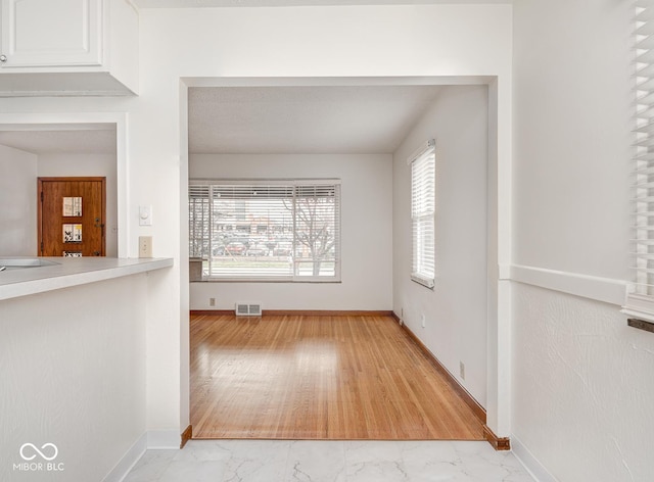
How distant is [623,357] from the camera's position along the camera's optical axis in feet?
4.24

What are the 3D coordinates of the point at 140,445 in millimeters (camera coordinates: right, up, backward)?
(-1007, -1106, -2016)

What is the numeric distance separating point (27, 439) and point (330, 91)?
117 inches

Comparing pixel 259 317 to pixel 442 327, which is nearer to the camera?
pixel 442 327

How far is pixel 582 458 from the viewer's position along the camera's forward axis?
4.87 ft

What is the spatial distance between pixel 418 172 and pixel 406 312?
1.84 metres

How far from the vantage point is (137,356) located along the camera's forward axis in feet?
6.57

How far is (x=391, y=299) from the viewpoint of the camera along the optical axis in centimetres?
588

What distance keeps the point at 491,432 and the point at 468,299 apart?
2.87ft

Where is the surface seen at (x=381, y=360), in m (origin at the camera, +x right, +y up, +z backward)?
(0.54, -1.19, -3.69)

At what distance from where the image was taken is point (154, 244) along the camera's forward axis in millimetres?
2100

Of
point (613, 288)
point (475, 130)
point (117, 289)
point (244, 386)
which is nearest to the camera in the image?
point (613, 288)

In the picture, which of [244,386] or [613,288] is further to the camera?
[244,386]

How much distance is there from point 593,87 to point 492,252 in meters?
0.98

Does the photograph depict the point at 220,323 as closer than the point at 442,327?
No

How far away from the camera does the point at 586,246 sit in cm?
148

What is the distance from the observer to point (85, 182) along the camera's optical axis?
577 cm

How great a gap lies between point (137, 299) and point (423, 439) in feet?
5.95

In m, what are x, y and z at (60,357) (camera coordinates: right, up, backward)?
(-1.00, -0.44, -1.40)

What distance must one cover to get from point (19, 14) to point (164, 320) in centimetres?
164

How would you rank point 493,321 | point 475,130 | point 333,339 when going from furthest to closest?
point 333,339, point 475,130, point 493,321

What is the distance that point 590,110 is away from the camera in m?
1.45

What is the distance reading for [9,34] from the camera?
177 cm
